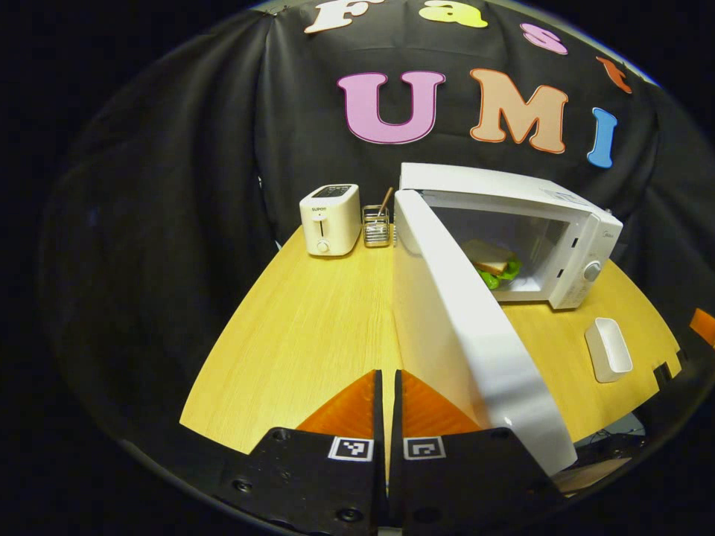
depth from camera for the sandwich @ (492, 262)
Report lengths in inches. 16.8 inches.
What distance separates the toaster @ (330, 219) from the camera? Report lengths in inches. 22.6 inches.
Tell me how far into the scene the microwave @ (509, 223) sits, measured from the camera. Report lengths in inches. 18.7 inches.
